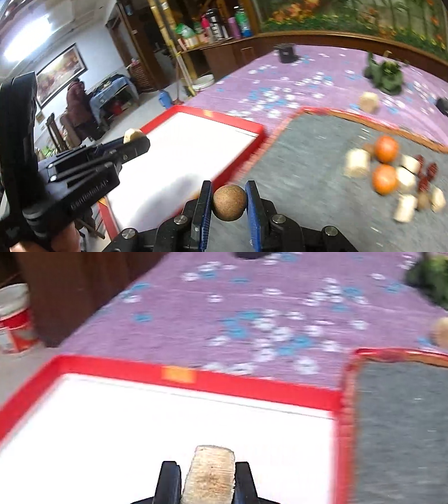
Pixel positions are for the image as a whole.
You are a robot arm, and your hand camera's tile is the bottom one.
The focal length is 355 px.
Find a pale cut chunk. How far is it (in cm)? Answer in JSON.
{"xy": [209, 491], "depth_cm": 10.5}
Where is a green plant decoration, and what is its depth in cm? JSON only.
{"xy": [442, 281], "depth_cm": 41.0}
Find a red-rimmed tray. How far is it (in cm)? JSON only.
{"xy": [115, 375], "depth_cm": 32.3}
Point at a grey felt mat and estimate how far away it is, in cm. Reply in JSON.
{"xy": [396, 462], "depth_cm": 23.2}
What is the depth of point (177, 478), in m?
0.11
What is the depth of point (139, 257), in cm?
157.0
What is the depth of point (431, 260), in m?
0.41
